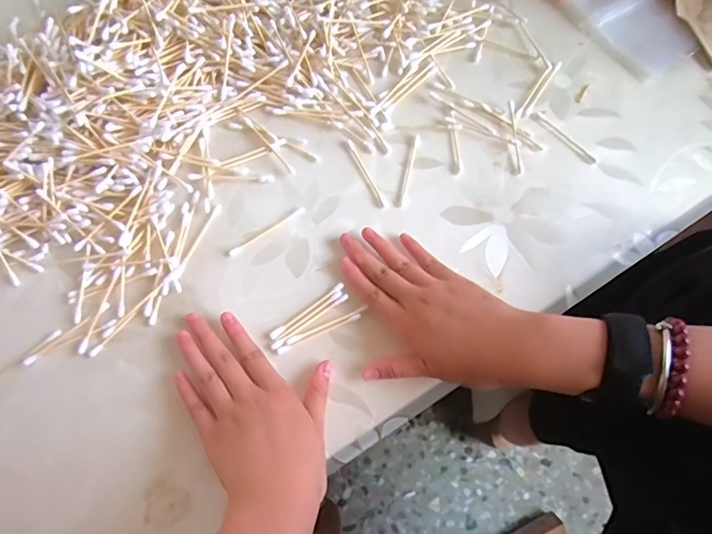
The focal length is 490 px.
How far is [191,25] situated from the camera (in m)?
0.42

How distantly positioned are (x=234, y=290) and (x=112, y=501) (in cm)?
16.6

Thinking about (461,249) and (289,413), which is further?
(461,249)

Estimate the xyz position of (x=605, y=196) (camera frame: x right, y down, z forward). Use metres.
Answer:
(0.211, -0.059, 0.418)

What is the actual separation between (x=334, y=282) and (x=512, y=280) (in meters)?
0.14

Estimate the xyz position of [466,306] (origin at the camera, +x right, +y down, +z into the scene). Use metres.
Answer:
(0.076, 0.027, 0.338)

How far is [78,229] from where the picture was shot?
0.38 m

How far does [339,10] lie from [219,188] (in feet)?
0.66

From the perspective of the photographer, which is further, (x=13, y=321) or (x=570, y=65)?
(x=570, y=65)

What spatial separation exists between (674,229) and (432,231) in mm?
203

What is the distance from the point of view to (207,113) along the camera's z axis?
0.42 m

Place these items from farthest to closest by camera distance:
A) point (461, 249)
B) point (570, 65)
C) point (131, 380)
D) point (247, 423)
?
1. point (570, 65)
2. point (461, 249)
3. point (131, 380)
4. point (247, 423)

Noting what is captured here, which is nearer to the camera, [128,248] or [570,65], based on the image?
[128,248]

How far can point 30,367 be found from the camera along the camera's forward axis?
35.8 cm

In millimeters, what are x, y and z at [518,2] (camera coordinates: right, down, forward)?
(155, -253, 471)

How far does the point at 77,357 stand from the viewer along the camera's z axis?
0.36 metres

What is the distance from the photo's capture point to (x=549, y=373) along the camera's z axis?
0.30 metres

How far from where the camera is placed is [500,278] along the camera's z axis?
0.40 m

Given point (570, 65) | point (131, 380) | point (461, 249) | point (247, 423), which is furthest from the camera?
point (570, 65)

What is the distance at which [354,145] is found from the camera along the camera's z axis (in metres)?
0.42

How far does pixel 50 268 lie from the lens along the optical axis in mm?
383

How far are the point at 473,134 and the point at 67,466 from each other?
0.41m

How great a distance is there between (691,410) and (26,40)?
57.3 centimetres
